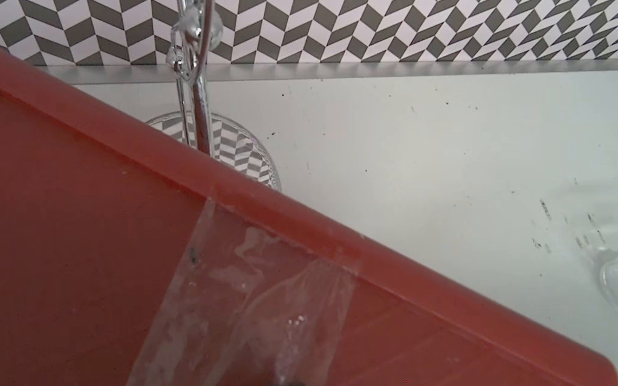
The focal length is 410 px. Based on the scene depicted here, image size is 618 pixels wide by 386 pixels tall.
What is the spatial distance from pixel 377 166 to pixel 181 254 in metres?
0.342

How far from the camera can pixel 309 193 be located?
394mm

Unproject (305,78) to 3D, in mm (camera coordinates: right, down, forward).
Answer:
(-5, -120, 449)

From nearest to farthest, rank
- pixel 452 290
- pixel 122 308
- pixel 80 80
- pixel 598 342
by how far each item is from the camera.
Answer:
pixel 122 308, pixel 452 290, pixel 80 80, pixel 598 342

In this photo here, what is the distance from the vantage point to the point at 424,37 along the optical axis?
48.6cm

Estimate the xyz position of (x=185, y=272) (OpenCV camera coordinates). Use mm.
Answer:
(-33, 19, 106)

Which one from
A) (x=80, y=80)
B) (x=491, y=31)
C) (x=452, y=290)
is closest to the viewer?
(x=452, y=290)

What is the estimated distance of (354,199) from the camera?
408 millimetres

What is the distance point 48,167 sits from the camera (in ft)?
0.337

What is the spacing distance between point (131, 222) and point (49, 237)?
0.021 meters

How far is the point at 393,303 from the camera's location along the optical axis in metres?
0.121

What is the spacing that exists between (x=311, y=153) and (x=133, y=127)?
30.5 centimetres

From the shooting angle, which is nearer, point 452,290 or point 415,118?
point 452,290

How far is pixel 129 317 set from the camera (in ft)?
0.327

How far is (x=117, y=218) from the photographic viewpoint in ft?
0.345

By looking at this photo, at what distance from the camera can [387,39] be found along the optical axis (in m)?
0.471

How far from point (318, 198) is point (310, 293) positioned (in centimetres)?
28.4

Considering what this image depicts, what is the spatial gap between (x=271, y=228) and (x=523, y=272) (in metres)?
0.392

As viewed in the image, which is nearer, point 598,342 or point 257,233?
point 257,233

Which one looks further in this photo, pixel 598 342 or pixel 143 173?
pixel 598 342

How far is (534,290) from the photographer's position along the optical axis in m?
0.438

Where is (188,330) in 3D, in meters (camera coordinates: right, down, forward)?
(-0.031, 0.032, 0.102)

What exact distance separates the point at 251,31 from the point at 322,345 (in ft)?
1.166
